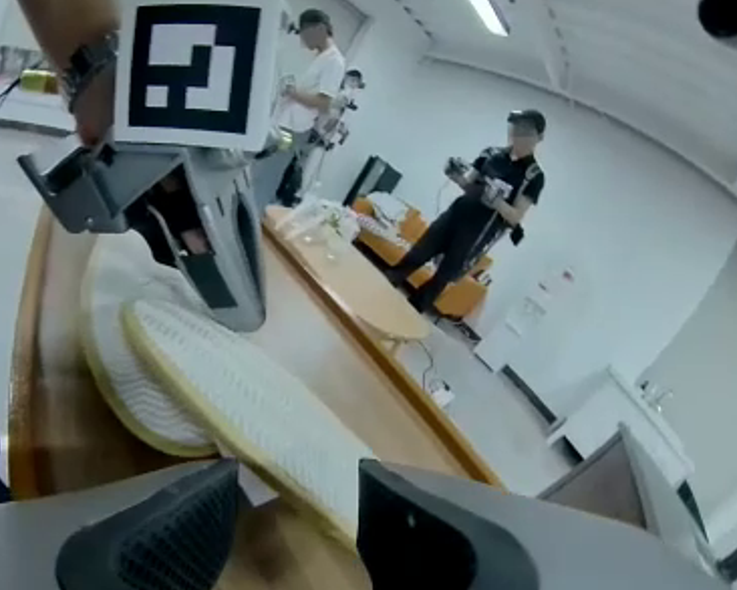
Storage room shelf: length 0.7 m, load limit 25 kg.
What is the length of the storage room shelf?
0.7 m

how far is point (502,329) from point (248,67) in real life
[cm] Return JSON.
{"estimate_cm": 301}

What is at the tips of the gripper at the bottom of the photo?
A white shoe or slipper sole with a yellowish edge

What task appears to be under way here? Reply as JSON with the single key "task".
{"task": "handling a pair of white-soled shoes or slippers with grippers"}

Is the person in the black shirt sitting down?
No, they are standing

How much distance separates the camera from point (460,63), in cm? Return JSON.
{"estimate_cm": 342}

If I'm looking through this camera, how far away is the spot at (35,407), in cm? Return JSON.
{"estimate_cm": 9}

